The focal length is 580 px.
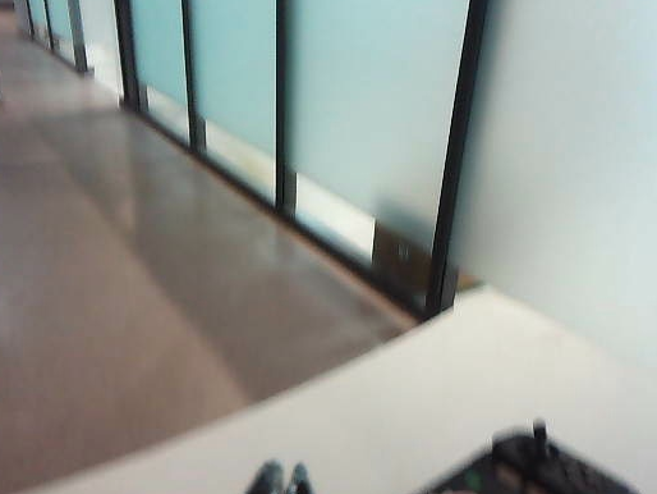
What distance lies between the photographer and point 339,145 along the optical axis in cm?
230.5

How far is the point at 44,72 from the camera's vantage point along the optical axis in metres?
5.435

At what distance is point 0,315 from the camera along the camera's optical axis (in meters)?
1.983

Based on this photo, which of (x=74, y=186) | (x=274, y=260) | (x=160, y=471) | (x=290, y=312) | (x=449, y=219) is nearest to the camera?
(x=160, y=471)

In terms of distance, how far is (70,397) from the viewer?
1641 millimetres

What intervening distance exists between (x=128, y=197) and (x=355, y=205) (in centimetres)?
132.2

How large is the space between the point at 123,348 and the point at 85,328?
19.1 cm

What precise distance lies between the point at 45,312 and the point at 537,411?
73.98 inches

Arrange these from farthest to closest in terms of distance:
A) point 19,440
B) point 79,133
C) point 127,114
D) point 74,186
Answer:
point 127,114, point 79,133, point 74,186, point 19,440

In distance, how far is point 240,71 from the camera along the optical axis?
2897mm

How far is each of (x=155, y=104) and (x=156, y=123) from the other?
0.152 meters

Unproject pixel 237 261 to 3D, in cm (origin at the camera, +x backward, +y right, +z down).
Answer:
(-242.0, -38.0, 6.1)

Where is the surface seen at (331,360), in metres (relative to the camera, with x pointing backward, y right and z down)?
(-1.839, 0.010, 0.361)

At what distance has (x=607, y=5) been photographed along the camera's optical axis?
123.5cm

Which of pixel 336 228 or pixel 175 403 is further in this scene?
pixel 336 228

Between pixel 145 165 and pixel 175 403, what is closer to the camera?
pixel 175 403

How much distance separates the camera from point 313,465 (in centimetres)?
47.0

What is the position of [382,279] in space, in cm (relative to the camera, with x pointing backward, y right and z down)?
(-220.4, 20.8, 12.5)

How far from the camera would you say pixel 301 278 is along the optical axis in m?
2.319

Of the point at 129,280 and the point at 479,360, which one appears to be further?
the point at 129,280

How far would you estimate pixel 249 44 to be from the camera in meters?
2.760

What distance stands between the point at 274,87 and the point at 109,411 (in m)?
1.621

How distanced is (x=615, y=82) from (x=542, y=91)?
7.50 inches
